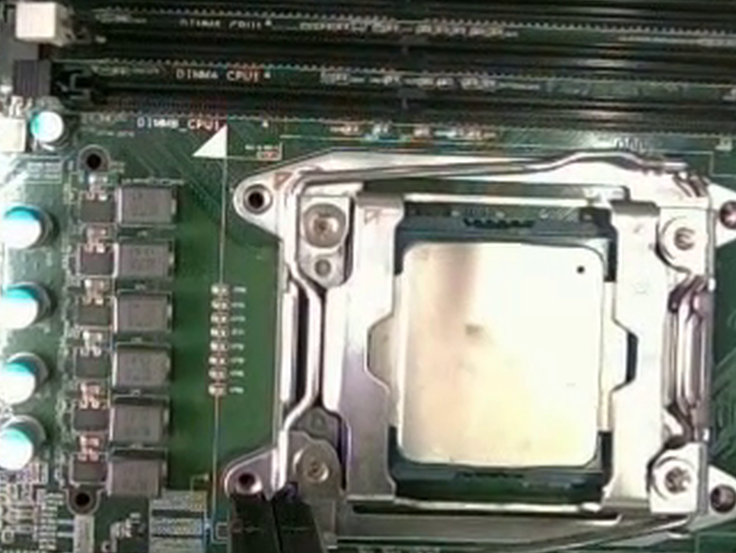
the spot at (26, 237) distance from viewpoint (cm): 16.1
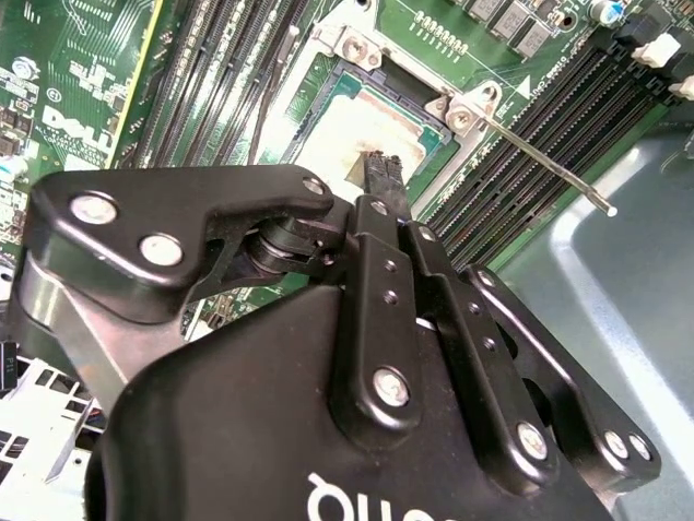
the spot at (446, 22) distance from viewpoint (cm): 14.5
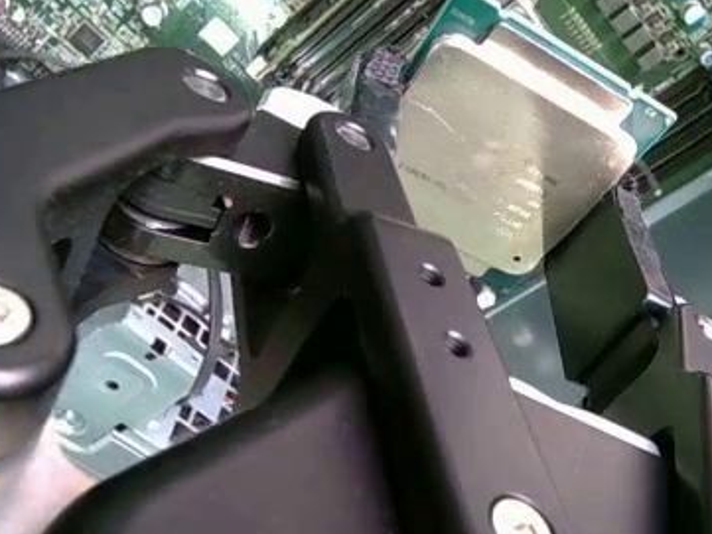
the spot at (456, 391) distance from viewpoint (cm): 7.6
